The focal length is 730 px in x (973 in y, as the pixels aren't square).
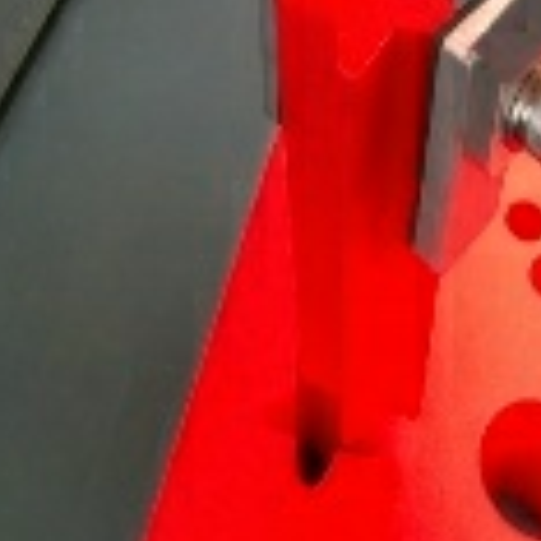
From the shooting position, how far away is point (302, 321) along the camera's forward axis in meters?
0.171

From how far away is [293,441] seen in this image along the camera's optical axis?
8.70 inches

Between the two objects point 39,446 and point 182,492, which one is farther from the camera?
point 39,446

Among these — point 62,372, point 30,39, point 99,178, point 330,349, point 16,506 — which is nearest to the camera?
point 330,349

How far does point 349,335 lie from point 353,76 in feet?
0.175

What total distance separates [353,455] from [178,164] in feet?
0.556

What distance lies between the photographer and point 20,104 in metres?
0.377

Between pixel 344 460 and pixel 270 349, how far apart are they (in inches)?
1.51

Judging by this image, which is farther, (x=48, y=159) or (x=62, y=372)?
(x=48, y=159)

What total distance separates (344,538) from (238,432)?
0.041 meters

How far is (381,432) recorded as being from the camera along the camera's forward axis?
0.721ft

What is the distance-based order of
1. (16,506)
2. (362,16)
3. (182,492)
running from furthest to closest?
1. (16,506)
2. (182,492)
3. (362,16)

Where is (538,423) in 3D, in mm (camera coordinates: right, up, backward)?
(86, -37, -226)

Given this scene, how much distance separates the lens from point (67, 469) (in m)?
0.277

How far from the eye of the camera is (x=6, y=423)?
0.945 feet

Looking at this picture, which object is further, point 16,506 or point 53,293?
point 53,293

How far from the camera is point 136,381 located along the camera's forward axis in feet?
0.963

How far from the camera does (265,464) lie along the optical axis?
0.218 metres

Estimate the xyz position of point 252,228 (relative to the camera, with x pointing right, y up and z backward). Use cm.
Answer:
(-0.6, 1.1, -26.2)

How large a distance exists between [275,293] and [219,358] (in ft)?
0.086

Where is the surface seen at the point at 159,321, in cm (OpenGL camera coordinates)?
(-4.6, -1.6, -30.7)

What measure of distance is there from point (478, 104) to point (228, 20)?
30.9 cm

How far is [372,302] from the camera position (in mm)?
153
